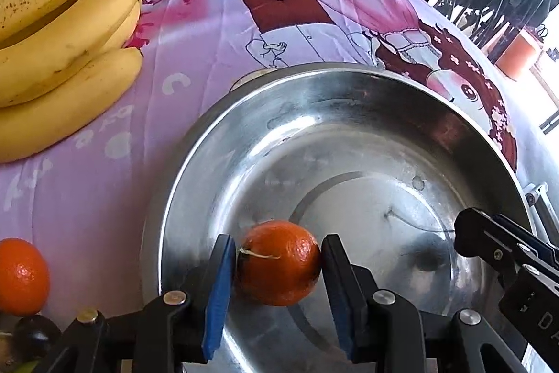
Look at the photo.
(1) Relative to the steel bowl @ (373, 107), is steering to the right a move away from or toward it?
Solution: toward
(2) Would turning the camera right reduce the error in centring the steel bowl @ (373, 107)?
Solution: yes
